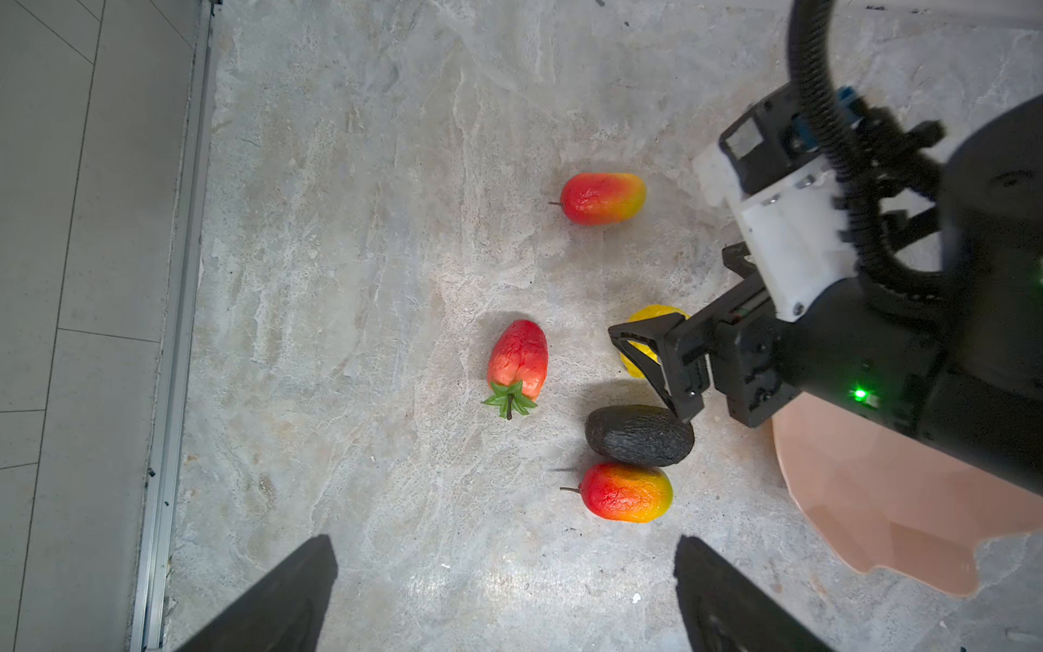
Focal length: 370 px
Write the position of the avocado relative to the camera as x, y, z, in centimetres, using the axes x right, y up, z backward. [11.1, -7.7, -30.9]
